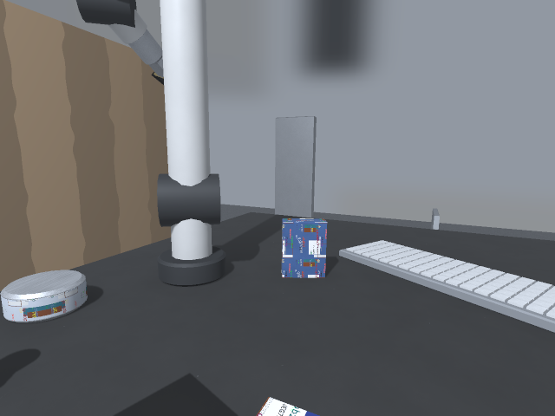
Next, the distance between the can at (x=43, y=296) and the keyboard at (x=463, y=281). (in meters) Reply in plain English.

Roughly 0.541 m in a straight line.

For this image, determine the depth of pixel (x=47, y=149). (in meters) Reply in plain English.

About 0.744 m.

Tell me: the box at (x=303, y=248) or the can at (x=43, y=296), which is nearer the camera? Reply in plain English.

Pretty sure it's the can.

Which of these two is further from the camera: the keyboard at (x=463, y=281), pixel (x=355, y=407)? Reply in plain English.

That would be the keyboard at (x=463, y=281).

